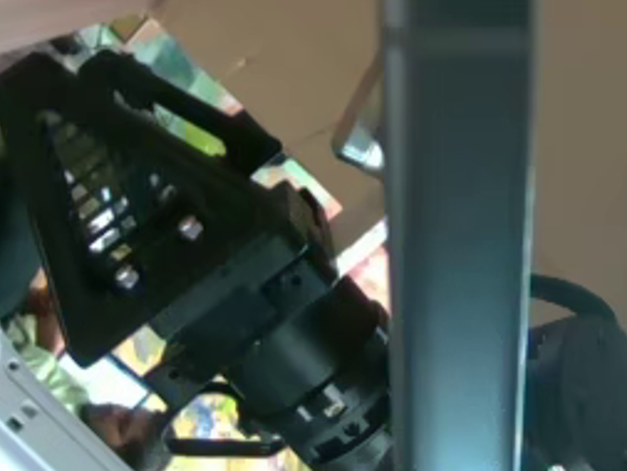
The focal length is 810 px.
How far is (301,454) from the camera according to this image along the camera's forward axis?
291mm

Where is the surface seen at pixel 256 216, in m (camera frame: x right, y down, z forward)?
(-0.014, -0.005, 0.220)

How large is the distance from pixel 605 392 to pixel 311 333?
0.10m

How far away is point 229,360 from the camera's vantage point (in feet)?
0.83

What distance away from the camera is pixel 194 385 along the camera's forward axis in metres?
0.25

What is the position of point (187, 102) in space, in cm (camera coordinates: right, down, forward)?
(-4.7, -5.2, 32.4)

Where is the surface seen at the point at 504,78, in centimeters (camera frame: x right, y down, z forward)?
(1.2, -1.0, 4.8)

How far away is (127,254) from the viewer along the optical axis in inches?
9.02

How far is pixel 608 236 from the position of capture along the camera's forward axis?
0.86 meters

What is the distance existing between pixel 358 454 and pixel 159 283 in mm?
103

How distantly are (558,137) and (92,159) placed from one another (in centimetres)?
69.0

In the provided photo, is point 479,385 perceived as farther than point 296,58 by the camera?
No

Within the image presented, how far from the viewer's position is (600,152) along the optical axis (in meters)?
0.82

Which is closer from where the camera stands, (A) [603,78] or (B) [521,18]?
(B) [521,18]

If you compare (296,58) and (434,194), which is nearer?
(434,194)

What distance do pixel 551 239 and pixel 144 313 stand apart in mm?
733

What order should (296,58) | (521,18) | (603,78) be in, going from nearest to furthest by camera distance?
1. (521,18)
2. (603,78)
3. (296,58)

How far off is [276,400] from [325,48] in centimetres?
66.2

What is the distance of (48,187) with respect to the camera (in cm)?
22.9

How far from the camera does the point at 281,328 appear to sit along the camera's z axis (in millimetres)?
267

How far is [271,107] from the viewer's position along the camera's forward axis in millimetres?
940

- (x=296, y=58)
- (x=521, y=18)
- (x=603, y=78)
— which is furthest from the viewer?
(x=296, y=58)
